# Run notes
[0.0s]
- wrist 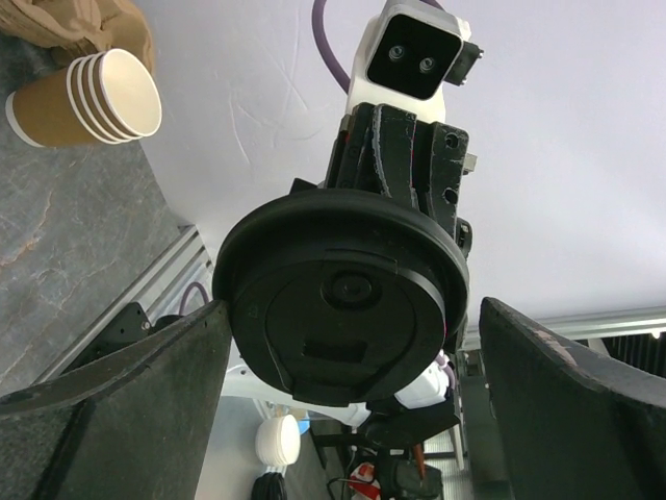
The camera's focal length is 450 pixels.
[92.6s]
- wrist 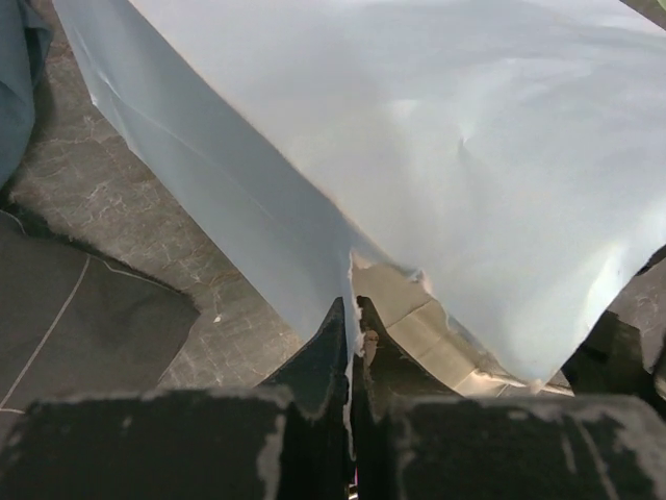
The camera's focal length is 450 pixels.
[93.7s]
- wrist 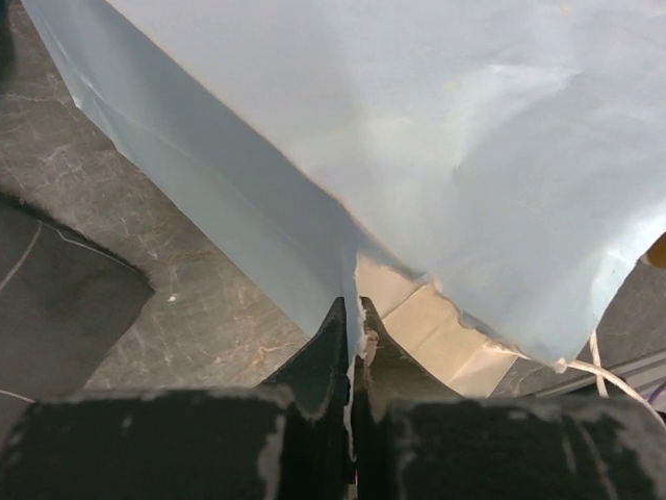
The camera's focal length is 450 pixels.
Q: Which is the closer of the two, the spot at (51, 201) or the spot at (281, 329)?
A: The spot at (51, 201)
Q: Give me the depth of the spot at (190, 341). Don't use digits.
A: Thirty-three centimetres
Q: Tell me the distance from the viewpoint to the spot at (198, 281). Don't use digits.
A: Thirty-three centimetres
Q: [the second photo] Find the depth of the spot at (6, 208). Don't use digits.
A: Twenty-eight centimetres
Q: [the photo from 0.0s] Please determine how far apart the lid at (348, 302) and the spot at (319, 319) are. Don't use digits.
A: One centimetre
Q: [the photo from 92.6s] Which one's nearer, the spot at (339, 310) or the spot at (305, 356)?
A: The spot at (305, 356)
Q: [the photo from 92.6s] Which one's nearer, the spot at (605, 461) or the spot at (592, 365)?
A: The spot at (605, 461)
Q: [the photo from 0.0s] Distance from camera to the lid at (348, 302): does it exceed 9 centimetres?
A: Yes
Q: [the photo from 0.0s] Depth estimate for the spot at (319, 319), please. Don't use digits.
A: Fourteen centimetres
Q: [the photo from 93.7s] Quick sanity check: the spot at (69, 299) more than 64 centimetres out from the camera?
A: No
